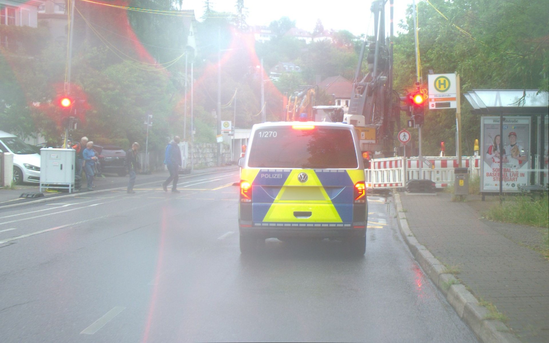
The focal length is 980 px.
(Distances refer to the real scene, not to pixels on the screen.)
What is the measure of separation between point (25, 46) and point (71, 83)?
11.0 metres

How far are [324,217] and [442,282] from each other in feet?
8.28

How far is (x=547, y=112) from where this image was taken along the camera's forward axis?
25440 millimetres

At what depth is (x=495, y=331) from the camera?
754 cm

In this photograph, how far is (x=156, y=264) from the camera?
12615mm

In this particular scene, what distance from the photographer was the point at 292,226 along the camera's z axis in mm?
13513

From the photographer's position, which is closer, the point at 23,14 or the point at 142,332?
the point at 142,332

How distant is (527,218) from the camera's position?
1890 centimetres

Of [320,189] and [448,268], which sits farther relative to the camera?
[320,189]

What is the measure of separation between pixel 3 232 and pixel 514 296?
9.84m

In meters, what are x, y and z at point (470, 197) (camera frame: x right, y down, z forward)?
(5.17, 0.75, 25.65)

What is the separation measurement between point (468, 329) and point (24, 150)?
27.6 meters

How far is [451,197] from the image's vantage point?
27.4m

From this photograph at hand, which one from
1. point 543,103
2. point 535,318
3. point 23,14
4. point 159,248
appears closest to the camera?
point 535,318

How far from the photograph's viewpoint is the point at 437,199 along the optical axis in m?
25.9

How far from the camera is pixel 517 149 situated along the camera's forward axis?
83.8ft

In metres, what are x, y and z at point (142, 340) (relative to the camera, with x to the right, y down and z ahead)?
(-1.02, 1.35, 7.71)

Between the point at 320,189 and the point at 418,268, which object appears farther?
the point at 320,189

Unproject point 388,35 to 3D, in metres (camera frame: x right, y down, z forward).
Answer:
(7.65, -8.71, 64.60)

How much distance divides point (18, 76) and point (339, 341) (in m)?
32.4

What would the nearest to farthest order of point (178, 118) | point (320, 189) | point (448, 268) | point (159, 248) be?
1. point (448, 268)
2. point (159, 248)
3. point (320, 189)
4. point (178, 118)

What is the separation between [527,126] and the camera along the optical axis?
25.5 meters

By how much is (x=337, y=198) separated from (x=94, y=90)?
23.5 metres
